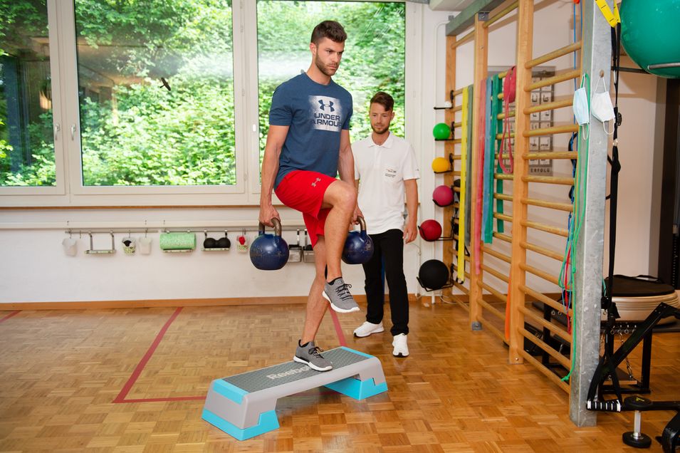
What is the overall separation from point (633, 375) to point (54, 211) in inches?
173

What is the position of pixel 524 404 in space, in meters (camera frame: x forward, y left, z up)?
(2.92, -0.88, -0.86)

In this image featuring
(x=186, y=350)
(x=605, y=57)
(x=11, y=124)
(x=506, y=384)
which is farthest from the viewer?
(x=11, y=124)

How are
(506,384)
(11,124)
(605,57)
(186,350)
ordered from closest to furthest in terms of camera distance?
(605,57)
(506,384)
(186,350)
(11,124)

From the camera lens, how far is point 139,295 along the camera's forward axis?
5074 millimetres

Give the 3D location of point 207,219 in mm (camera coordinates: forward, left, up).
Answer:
(5102, 1110, 57)

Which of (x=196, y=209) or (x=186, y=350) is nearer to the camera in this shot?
(x=186, y=350)

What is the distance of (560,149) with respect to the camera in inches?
204

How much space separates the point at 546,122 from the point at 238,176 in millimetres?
2606

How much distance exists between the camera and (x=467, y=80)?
16.7 ft

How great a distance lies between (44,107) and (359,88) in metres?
2.62

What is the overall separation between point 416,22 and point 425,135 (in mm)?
954

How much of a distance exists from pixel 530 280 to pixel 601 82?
297 centimetres

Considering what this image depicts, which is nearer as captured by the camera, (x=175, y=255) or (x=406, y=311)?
(x=406, y=311)

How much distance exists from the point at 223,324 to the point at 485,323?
74.2 inches

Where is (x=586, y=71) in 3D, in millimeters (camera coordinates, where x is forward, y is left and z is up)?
(2584, -1046, 658)

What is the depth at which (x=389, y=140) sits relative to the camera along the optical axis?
3.92 m

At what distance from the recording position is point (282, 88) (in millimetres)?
2791

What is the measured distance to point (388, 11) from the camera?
5.21m

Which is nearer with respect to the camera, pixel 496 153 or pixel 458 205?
pixel 496 153

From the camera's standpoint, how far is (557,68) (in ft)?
16.5

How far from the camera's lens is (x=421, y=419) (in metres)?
2.75

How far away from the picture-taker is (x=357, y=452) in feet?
7.97
